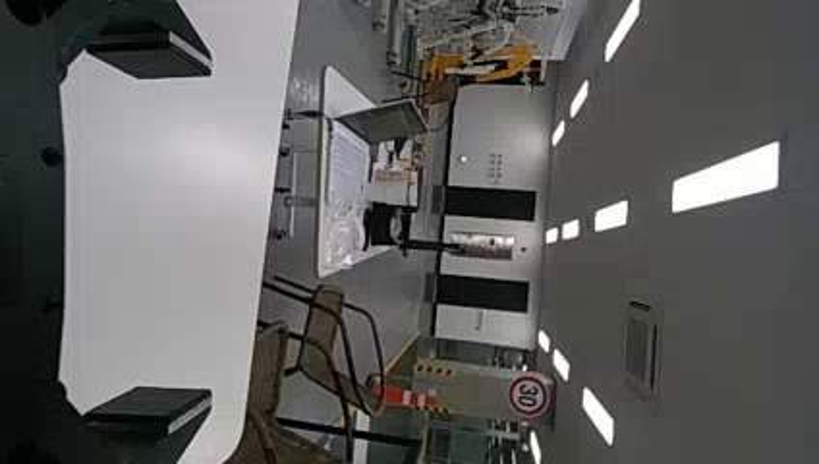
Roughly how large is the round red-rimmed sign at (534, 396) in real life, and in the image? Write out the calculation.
Physical size ≈ 43.3 cm
Edge pixels: (508, 396), (549, 396)
Apparent size = 549 − 508 = 41 px
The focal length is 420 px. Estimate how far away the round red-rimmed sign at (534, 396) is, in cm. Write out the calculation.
Depth = focal length × physical size ÷ apparent size = 420 × 43.3 ÷ 41 = 443.6 cm
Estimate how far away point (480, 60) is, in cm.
606.2
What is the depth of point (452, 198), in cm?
1029.9
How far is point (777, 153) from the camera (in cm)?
224.9
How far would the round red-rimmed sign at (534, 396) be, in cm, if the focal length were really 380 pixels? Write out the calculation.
Depth = focal length × physical size ÷ apparent size = 380 × 43.3 ÷ 41 = 401.3 cm
